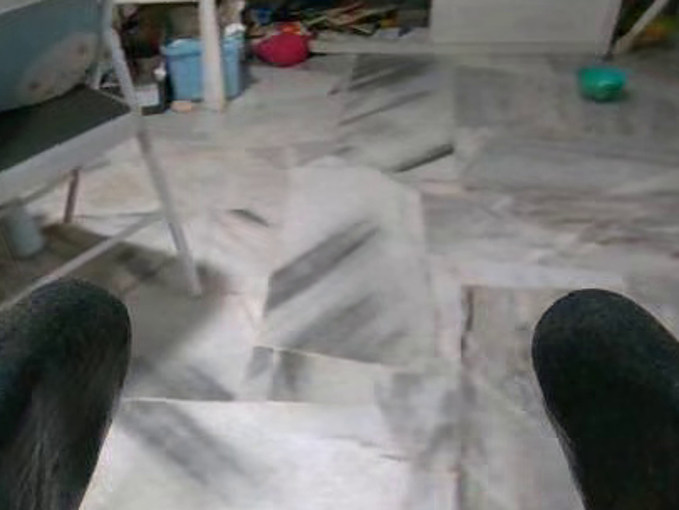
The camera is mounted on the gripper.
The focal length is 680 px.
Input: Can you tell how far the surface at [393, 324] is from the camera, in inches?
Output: 47.3 in
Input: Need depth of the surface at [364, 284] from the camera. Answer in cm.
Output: 128.9 cm
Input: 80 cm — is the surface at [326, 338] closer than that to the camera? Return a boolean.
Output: false
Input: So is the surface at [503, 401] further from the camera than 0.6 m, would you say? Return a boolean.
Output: true
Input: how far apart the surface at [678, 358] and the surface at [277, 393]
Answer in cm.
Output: 101.5 cm
